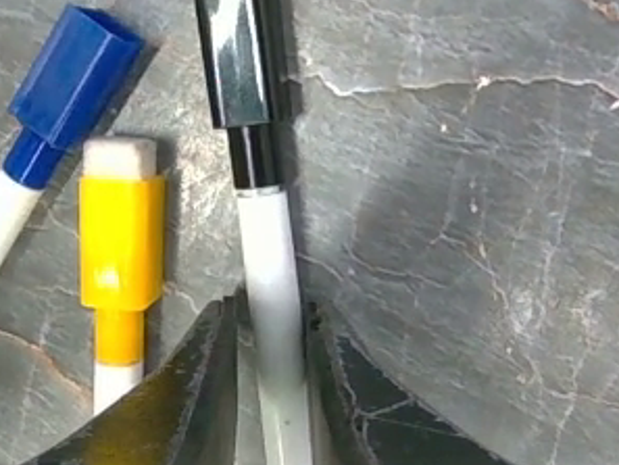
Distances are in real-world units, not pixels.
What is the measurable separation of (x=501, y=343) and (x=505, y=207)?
2.5 cm

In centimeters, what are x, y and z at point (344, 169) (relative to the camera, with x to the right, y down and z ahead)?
(0.6, -1.1, 14.7)

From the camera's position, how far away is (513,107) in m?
0.141

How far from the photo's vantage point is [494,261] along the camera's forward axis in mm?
146

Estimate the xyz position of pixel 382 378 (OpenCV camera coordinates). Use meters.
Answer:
(0.009, 0.019, 0.105)

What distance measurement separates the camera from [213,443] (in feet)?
0.275

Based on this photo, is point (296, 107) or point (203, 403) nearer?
point (203, 403)

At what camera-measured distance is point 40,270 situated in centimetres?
15.9

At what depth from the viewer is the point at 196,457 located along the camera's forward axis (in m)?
0.081

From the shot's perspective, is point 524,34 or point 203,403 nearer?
point 203,403

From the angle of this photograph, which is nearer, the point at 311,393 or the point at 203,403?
the point at 203,403

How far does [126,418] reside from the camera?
9.0 cm

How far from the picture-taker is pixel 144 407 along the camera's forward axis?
0.306ft

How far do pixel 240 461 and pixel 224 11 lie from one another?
0.085 m

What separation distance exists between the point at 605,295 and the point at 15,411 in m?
0.117

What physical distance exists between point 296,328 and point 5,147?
6.6 centimetres

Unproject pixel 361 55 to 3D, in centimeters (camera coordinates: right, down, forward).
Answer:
(0.9, -3.1, 14.3)

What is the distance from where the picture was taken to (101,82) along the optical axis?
0.140 metres

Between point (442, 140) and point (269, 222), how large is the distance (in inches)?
1.32

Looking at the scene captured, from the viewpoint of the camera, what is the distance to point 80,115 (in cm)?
14.1

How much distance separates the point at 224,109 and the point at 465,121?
0.138 ft
